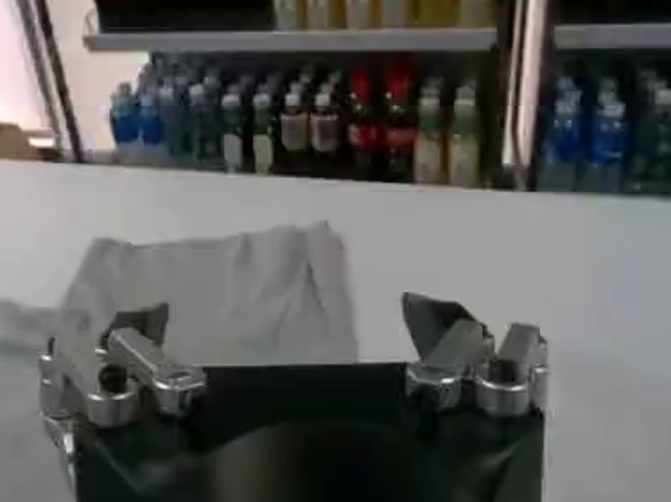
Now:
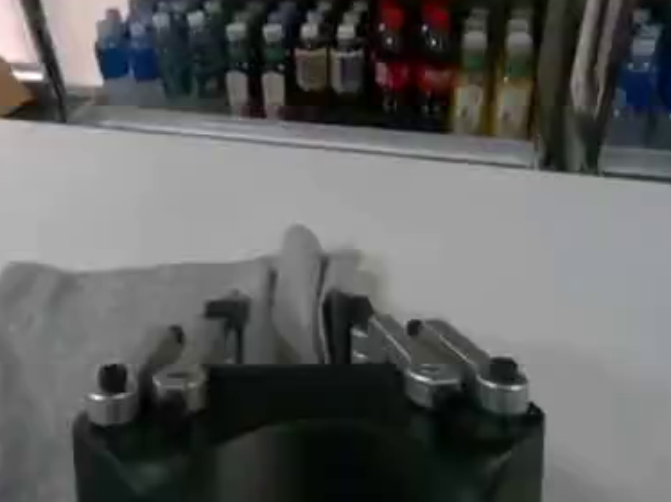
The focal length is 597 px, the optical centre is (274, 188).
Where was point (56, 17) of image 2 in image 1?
[76, 90]
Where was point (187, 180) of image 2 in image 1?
[195, 208]
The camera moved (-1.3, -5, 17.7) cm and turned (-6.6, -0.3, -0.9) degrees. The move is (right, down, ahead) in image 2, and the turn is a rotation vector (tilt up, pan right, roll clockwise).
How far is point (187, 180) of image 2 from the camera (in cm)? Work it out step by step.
Same point in image 1: (195, 208)
Lens distortion: small
With the camera's turn undone = (195, 208) rotated by (6.6, 0.3, 0.9) degrees = (198, 138)
Disparity in y = 138 - 180 = -42 px
Pixels from centre = 138 - 188 = -50 px
Depth = (focal length * move down - pixels from centre * move ahead) / disparity = (597 * (-5) - (-50) * 17.7) / (-42) = (-2985 - (-885)) / (-42) = -2100 / (-42) = 50.0 cm
